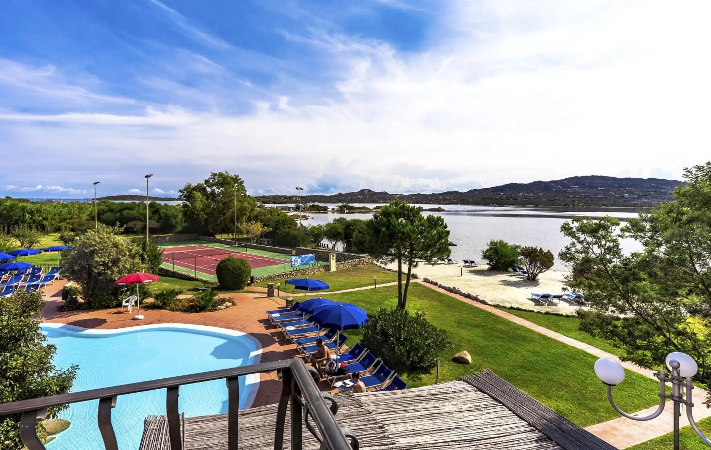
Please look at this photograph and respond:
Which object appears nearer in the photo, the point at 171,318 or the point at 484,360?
the point at 484,360

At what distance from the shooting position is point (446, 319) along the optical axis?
16018 millimetres

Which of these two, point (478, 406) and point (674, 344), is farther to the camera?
point (674, 344)

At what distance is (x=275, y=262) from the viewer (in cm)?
3017

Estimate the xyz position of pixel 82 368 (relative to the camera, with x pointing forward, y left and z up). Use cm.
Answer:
(1061, 821, -435)

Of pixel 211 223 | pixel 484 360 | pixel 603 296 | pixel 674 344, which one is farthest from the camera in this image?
pixel 211 223

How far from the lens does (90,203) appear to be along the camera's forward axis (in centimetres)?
6471

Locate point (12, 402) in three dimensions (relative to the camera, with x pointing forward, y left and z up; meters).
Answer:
(1.29, 1.25, -0.65)

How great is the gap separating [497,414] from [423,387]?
1135mm

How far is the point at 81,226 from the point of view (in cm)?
4440

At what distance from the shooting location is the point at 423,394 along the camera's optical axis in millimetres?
5360

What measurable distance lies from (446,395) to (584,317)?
17.3 feet

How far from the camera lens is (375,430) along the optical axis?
171 inches

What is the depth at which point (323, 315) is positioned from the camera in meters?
11.1

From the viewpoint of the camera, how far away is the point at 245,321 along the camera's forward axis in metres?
14.2

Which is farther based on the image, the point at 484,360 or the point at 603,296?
the point at 484,360

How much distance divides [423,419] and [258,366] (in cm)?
368

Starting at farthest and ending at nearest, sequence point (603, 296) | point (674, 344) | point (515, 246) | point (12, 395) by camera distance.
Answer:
point (515, 246)
point (603, 296)
point (674, 344)
point (12, 395)

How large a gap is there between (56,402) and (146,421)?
13.1 feet

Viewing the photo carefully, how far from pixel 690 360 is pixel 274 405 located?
17.5 ft

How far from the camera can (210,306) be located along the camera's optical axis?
15736 millimetres

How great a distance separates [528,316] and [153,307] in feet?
58.2

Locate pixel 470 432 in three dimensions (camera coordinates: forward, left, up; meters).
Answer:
(4.49, -1.49, -2.70)
